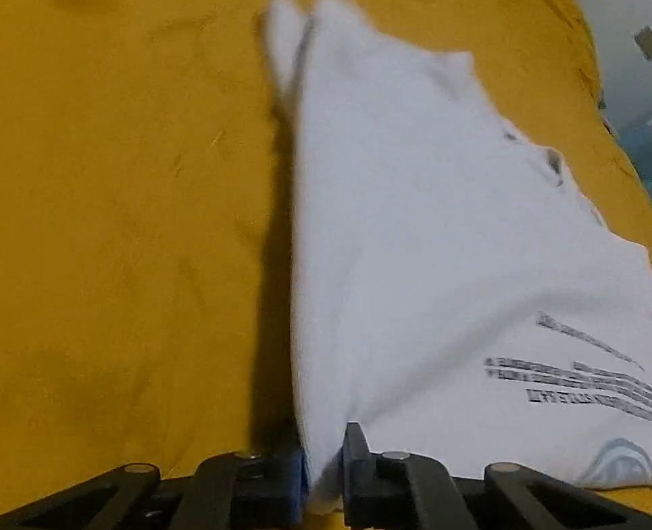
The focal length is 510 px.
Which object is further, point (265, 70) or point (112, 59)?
point (265, 70)

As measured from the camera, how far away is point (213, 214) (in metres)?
0.178

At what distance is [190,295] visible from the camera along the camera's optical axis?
0.153m

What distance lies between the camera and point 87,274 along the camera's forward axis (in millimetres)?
132

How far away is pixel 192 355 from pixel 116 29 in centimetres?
15.7

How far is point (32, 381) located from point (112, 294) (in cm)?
3.7

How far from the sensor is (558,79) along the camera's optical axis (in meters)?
1.017

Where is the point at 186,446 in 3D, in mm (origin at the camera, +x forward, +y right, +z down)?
(127, -38, 49)

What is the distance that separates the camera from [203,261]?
164mm

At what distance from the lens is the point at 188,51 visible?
0.225m

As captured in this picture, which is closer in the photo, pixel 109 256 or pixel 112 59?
pixel 109 256

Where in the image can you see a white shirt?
(425, 243)

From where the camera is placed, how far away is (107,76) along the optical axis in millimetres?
179

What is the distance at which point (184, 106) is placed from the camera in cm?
20.0

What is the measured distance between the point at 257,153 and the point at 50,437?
147mm

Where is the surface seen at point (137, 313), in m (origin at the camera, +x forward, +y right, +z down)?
(0.137, -0.054, 0.013)

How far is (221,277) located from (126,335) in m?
0.043

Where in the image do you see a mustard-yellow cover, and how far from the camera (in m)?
[19, 168], 0.133 m

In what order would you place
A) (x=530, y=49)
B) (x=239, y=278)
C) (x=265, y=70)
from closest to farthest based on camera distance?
(x=239, y=278) → (x=265, y=70) → (x=530, y=49)
